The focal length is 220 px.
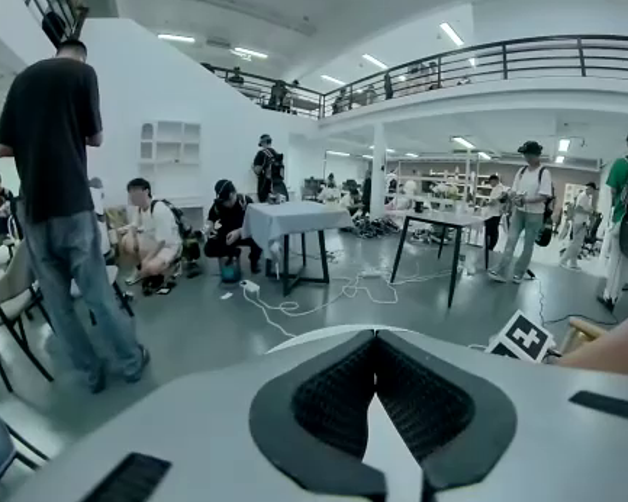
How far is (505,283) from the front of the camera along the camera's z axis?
1.950 meters

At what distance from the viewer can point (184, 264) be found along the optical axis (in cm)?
270.7

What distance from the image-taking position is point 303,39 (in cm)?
550.5

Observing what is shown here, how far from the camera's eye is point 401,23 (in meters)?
3.689

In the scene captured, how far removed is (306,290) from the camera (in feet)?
7.192

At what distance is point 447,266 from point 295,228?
7.008ft

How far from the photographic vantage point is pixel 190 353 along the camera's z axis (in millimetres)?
1383

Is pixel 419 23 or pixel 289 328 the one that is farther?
pixel 419 23

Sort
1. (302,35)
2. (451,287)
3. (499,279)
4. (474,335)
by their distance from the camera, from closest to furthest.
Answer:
(474,335) < (451,287) < (499,279) < (302,35)

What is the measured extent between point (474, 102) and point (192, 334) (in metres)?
4.953

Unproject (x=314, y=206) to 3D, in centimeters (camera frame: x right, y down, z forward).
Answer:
(-0.8, -42.4, 210.9)

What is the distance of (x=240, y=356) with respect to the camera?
1.382 meters

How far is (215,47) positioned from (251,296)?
888.5 centimetres

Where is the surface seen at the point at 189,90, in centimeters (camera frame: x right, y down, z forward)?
(-226.8, -256.4, 307.9)

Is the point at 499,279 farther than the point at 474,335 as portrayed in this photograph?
Yes

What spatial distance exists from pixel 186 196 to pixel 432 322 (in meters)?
3.891

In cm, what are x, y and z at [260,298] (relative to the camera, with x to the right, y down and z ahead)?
(-49.5, 43.1, 206.4)

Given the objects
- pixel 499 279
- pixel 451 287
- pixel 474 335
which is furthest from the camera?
pixel 499 279

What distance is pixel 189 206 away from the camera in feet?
11.078

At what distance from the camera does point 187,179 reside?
3.501 m

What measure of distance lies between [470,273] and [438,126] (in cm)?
372.5

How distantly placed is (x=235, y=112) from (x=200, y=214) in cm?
197.9

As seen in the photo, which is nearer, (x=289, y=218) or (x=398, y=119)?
(x=289, y=218)
